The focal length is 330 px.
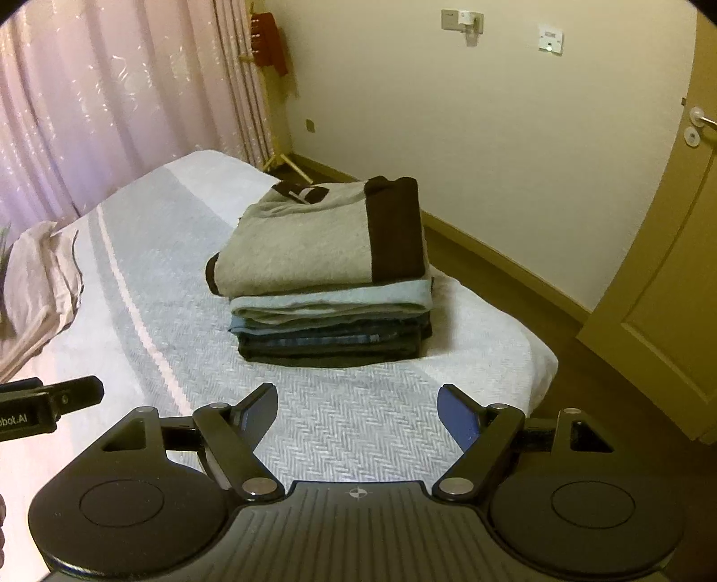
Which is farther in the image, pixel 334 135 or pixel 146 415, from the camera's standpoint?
pixel 334 135

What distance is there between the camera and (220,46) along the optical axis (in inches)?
47.01

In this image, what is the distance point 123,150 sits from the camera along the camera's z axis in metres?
1.219

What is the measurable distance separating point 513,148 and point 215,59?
1408 mm

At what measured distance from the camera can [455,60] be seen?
0.967 m

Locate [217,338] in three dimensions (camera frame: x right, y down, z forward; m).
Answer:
(-0.222, 0.072, 0.544)

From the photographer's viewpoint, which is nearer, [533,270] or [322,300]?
[322,300]

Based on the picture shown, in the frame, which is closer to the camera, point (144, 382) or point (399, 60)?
point (144, 382)

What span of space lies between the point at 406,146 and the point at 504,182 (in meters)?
0.497

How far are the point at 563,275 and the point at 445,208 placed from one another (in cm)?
63.3

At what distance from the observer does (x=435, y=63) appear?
1.029 meters

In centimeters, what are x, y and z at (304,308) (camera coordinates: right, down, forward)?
(-5.6, 1.6, 44.5)

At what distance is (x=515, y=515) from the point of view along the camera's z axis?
0.042m

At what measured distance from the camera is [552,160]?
0.954 meters

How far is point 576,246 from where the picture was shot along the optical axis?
3.467ft

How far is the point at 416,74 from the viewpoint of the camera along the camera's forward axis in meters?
1.122

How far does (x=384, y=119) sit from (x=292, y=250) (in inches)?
49.49
